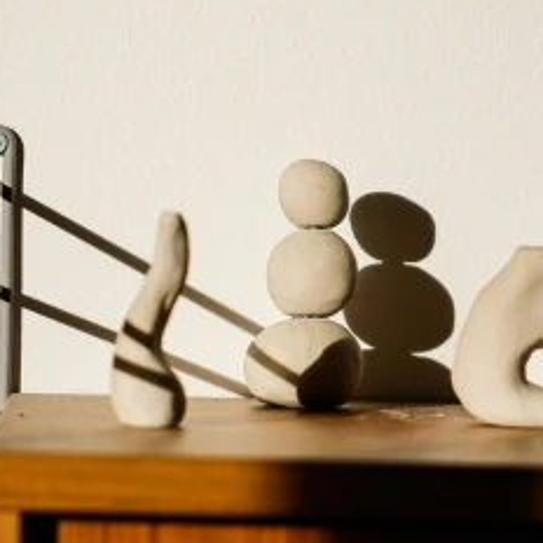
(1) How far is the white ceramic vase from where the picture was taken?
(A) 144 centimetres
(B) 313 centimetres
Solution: A
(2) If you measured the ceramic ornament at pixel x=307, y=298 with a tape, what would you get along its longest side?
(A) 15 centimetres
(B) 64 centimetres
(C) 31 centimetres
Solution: A
